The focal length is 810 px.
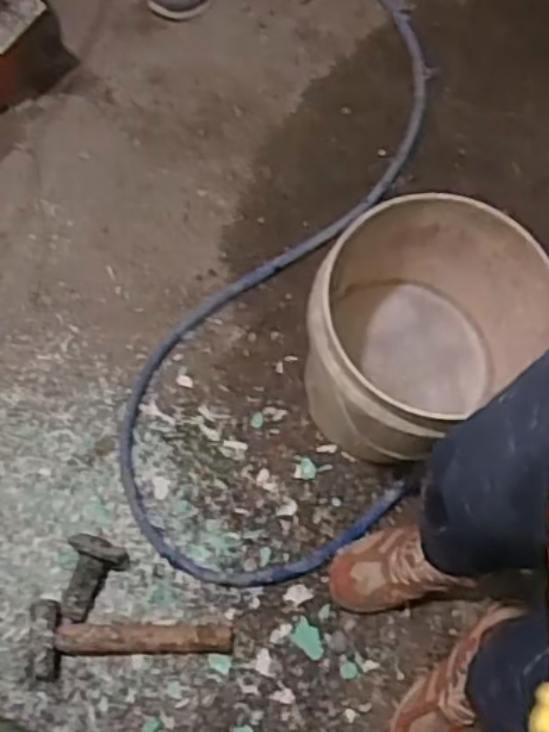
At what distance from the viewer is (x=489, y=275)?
1160 millimetres

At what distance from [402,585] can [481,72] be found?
944mm

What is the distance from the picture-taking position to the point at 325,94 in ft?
4.925

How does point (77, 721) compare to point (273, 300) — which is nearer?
point (77, 721)

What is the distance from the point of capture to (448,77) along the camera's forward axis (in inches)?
59.26

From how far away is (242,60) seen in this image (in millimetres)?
1495

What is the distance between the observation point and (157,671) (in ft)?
3.937

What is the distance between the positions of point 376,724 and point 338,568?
225mm

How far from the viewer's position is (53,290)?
1347 millimetres

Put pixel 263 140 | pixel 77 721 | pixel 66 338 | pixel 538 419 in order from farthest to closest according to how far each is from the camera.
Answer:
pixel 263 140 > pixel 66 338 > pixel 77 721 > pixel 538 419

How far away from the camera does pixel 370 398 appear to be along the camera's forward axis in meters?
0.986

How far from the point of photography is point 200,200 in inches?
56.26

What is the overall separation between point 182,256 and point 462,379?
0.513 m

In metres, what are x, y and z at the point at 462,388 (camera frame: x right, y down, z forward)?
(0.278, 0.033, 1.214)

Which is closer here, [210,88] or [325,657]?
[325,657]

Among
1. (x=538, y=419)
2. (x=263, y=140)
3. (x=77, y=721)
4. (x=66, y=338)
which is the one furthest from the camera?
(x=263, y=140)

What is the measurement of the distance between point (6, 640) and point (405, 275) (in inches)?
31.60

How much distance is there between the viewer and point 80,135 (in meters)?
1.420

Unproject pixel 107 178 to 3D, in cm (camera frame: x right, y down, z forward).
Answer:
(-29.3, -32.9, 141.1)

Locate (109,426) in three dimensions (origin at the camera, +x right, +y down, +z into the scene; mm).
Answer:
(-262, 95, 1290)

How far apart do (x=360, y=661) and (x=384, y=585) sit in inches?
5.19

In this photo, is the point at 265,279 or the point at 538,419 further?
the point at 265,279

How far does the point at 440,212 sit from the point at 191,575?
0.643m
